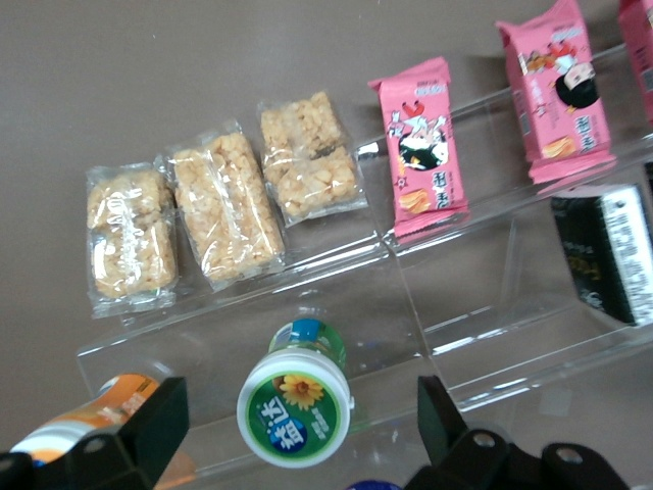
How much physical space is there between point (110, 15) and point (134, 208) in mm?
186

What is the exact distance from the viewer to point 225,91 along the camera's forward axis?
0.35m

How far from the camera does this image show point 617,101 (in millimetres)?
328

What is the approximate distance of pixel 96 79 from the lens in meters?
0.35

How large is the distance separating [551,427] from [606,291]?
0.20 m

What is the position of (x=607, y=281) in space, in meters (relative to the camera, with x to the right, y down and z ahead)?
(0.151, 0.020, 0.213)

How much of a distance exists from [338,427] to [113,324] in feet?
0.89

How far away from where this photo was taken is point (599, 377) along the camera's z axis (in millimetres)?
351

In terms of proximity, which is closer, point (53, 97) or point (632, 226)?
point (632, 226)

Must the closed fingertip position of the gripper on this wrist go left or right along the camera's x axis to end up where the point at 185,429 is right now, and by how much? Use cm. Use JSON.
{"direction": "left", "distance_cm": 4.2}

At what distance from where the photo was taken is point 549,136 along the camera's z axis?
275 mm

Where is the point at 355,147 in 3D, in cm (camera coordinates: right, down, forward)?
(2.2, -8.6, 34.5)

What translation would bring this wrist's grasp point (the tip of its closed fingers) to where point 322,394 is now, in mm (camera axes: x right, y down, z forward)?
(6, 17, 30)

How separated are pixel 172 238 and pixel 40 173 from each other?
0.515 feet

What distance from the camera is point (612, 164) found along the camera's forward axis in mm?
278

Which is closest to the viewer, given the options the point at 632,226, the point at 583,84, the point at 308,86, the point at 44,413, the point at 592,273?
the point at 632,226

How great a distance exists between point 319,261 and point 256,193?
0.282 ft

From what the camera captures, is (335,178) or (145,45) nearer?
(335,178)

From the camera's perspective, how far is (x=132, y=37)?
34.6 cm

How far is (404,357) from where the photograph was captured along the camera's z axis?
0.35 metres

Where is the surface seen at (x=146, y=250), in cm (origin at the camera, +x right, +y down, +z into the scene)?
(-14.2, 0.4, 30.0)

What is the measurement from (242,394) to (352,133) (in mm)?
240

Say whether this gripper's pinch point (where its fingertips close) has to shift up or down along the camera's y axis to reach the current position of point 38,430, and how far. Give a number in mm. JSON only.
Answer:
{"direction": "down", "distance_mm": 41}

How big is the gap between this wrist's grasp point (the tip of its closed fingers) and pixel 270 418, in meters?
0.05

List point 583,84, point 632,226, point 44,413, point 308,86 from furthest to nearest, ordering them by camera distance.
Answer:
point 44,413
point 308,86
point 583,84
point 632,226

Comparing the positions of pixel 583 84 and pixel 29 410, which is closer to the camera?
pixel 583 84

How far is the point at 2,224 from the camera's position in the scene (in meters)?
0.36
